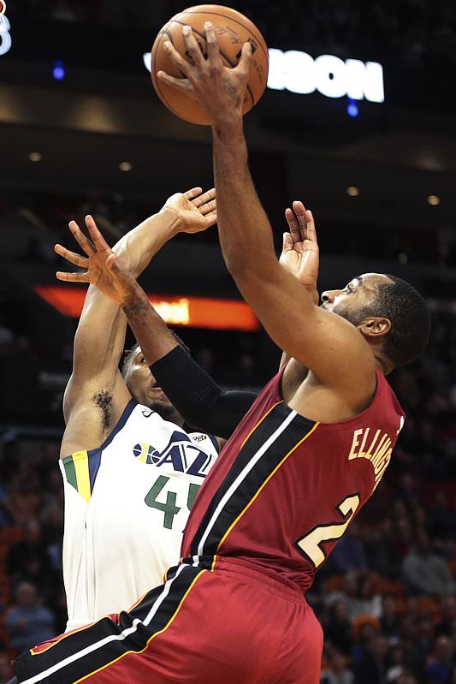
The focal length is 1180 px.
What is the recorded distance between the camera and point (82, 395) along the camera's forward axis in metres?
4.35

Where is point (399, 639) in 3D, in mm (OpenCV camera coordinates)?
(1840, 3192, 12591)

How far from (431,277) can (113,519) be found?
59.3 feet

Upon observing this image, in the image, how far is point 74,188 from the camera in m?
22.1

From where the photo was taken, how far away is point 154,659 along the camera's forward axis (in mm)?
3152

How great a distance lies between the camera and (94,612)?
13.6ft

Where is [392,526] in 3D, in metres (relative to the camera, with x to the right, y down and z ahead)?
(2.16, 2.43, 15.43)

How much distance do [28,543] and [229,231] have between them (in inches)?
367

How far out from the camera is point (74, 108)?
1834 centimetres

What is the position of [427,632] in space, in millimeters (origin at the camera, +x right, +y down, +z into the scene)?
(2162, 3145, 12702)

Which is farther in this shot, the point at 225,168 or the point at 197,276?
the point at 197,276

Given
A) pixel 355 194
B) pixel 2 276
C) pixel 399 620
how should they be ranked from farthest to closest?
pixel 355 194, pixel 2 276, pixel 399 620

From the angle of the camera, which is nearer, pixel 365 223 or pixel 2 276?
pixel 2 276

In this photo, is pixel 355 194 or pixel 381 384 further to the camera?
pixel 355 194

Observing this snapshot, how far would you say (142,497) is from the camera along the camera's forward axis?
4.19 meters

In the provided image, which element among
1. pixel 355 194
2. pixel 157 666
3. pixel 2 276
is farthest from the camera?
pixel 355 194

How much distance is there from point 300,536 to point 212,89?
128 cm

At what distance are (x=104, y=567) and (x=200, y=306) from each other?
15.5 meters

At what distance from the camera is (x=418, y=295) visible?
3.62 metres

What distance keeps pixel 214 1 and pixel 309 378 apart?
14671 millimetres

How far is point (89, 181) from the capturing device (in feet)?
72.2

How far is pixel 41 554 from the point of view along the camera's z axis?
11972 millimetres

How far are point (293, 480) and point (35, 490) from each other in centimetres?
1039
